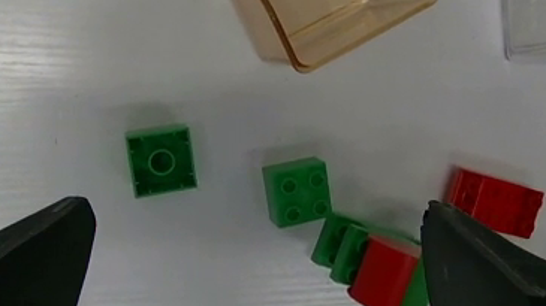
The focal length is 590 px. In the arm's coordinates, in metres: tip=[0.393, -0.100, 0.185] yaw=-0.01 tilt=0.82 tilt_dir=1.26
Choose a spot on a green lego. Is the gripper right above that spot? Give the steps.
Green lego: pixel (159, 151)
Going straight down, the gripper lands at: (167, 150)
Offset right in the picture ≈ -0.005 m
Offset up in the picture ≈ 0.000 m
Picture right, in the arm's axes = (cos(yaw), sin(yaw)) = (cos(-0.01), sin(-0.01)) = (1.000, -0.010)
Picture up, in the arm's axes = (-sin(yaw), cos(yaw)) = (0.010, 1.000)
Move = offset right × picture right + offset up × picture up = -0.005 × (1.000, -0.010) + 0.000 × (0.010, 1.000) = (-0.005, 0.000) m
Target = tip + move = (0.393, -0.100) + (-0.005, 0.000) = (0.388, -0.100) m
Distance to move = √((-0.005)² + 0.000²) = 0.005 m
Lined up (within 0.02 m)? 0.005 < 0.02, so yes
